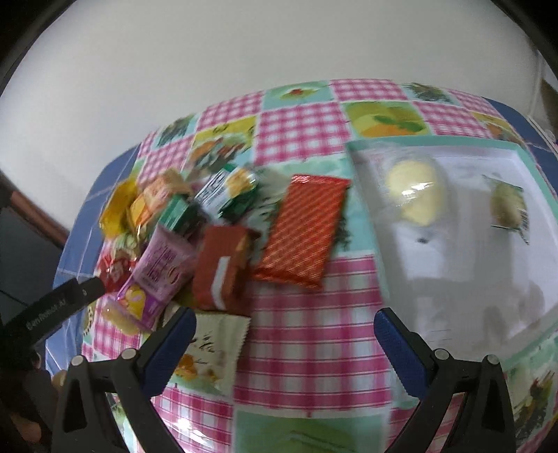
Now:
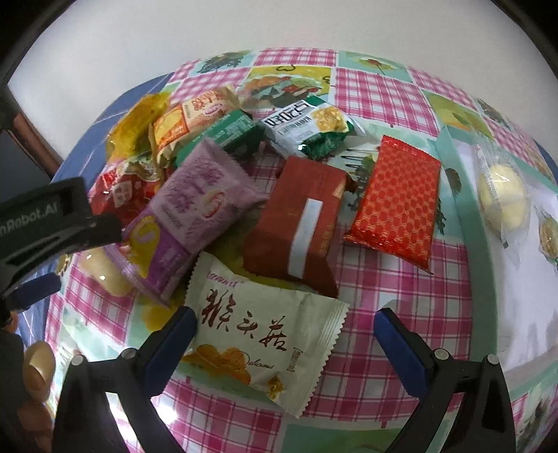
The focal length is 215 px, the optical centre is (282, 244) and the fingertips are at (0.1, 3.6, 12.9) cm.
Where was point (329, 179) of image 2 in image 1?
[234, 238]
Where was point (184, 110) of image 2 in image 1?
[146, 198]
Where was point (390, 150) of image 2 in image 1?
[296, 188]
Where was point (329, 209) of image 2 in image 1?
[233, 261]
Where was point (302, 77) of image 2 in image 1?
[232, 135]
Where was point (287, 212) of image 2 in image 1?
[208, 270]
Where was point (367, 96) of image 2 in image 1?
[284, 136]
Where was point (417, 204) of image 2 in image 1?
[312, 234]
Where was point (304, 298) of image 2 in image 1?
[222, 318]
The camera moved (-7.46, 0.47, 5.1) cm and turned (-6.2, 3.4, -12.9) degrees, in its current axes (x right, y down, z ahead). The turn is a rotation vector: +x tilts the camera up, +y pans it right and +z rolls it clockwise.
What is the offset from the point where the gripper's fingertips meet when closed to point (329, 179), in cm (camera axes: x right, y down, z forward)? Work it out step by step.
Match in image 1: (234, 238)
Lens distortion: small
Corrected for the turn = (234, 238) rotated by (6.2, -3.4, 12.9) degrees = (225, 202)
Shift in x = 225 - 329 = -104 px
Pixels from centre = 225 - 282 = -57 px
Depth = (focal length · move right - pixels from centre · move ahead) / shift = (215 · (-7.46) - (-57) · 5.1) / (-104) = (-1603.9 - (-290.7)) / (-104) = -1313.2 / (-104) = 12.6 cm
Right of the camera ≈ 2.9 cm
Down from the camera ≈ -4.0 cm
Offset = (right, down, depth) - fingertips = (2.9, -4.0, 12.6) - (0.1, 3.6, 12.9) = (2.8, -7.6, -0.3) cm
Between the fingers? no
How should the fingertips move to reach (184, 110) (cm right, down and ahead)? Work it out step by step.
Match in image 1: (146, 198)
Lens distortion: too large to triangulate
Estimated depth ≈ 16.1 cm
Right of the camera ≈ -9.4 cm
Down from the camera ≈ -12.9 cm
Offset = (right, down, depth) - fingertips = (-9.4, -12.9, 16.1) - (0.1, 3.6, 12.9) = (-9.5, -16.5, 3.2) cm
Between the fingers? no
